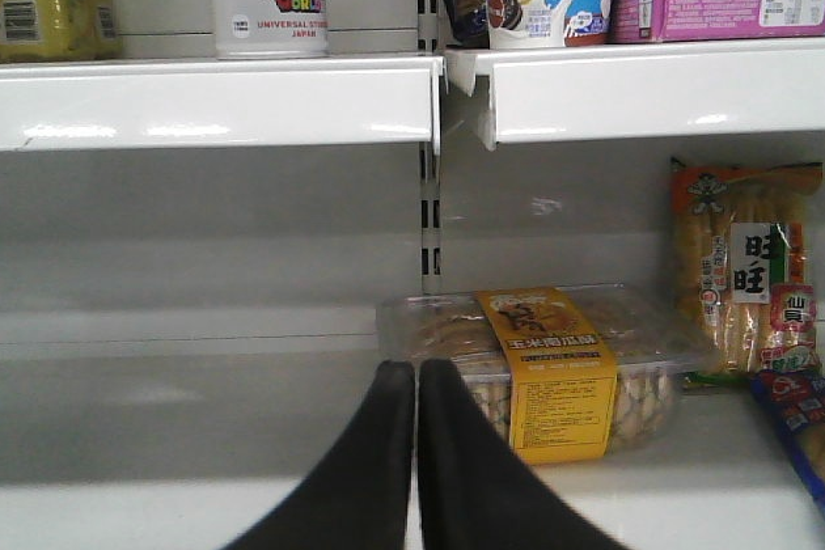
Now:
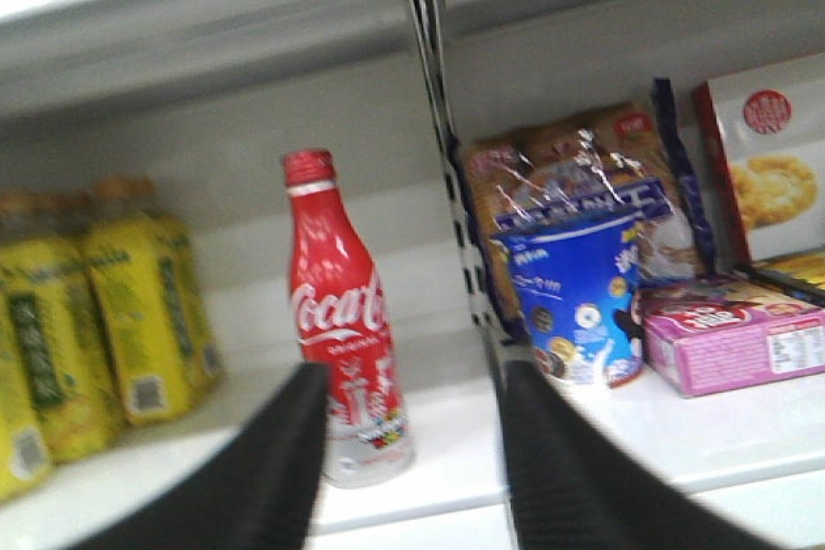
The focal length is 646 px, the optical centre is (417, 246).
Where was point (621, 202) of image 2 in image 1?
out of view
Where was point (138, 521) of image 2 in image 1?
on the gripper
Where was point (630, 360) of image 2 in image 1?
[596, 18]
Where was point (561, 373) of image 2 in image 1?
[514, 23]
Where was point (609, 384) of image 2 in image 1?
[567, 40]
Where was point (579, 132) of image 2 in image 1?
out of view
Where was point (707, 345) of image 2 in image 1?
out of view
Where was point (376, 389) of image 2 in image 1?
out of view
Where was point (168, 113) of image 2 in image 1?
out of view
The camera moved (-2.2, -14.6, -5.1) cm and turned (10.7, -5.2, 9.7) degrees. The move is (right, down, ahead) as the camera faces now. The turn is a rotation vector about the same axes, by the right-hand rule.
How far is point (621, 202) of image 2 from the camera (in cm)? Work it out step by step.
Match in image 1: out of view, so can't triangulate
Depth by eye ≈ 53.9 cm
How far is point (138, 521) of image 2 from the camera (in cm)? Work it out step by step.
Match in image 1: it moves with the camera, so can't triangulate
Depth by eye ≈ 6.8 cm
